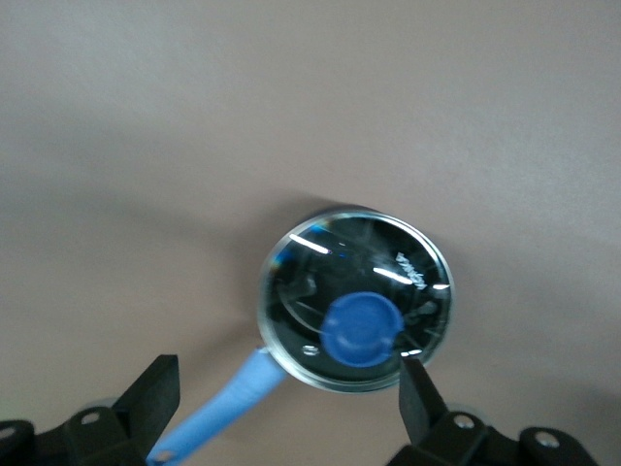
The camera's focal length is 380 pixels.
How wide should I open the fingers to get around the lid? Answer in cm. Format: JSON
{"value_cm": 16.7}
Checking: how far is the lid from my camera right now? Answer in cm. Format: JSON
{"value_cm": 28.4}
